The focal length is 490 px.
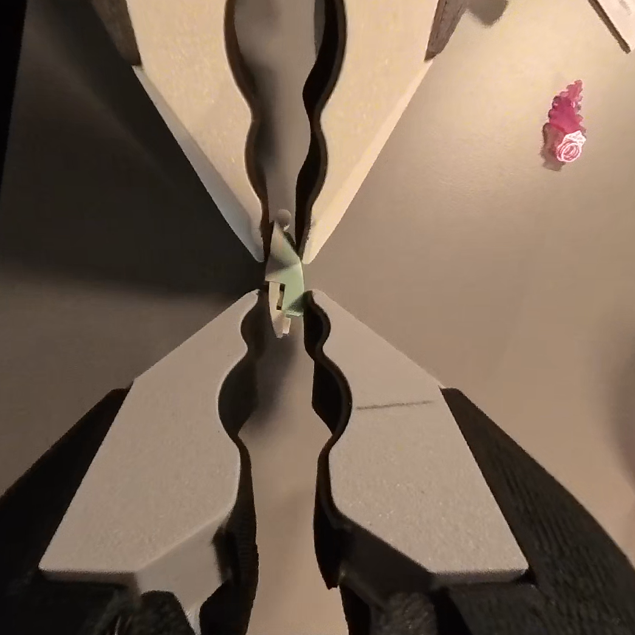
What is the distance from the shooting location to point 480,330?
0.560 feet

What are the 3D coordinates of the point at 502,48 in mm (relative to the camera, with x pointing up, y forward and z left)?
(93, 181, -64)

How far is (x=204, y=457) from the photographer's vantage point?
79 millimetres

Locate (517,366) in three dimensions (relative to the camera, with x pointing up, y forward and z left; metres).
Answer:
(-0.018, 0.173, -0.068)

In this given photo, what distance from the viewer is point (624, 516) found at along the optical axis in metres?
0.177

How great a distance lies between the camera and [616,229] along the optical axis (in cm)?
18.5

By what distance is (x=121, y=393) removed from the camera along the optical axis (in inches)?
3.63

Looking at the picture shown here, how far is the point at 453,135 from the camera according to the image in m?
0.174

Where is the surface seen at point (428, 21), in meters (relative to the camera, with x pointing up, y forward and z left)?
(0.060, 0.104, -0.022)

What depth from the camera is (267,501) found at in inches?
5.93

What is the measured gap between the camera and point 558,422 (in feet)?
0.572

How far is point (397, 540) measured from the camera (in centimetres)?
6.7

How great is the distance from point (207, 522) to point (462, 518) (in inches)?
1.45
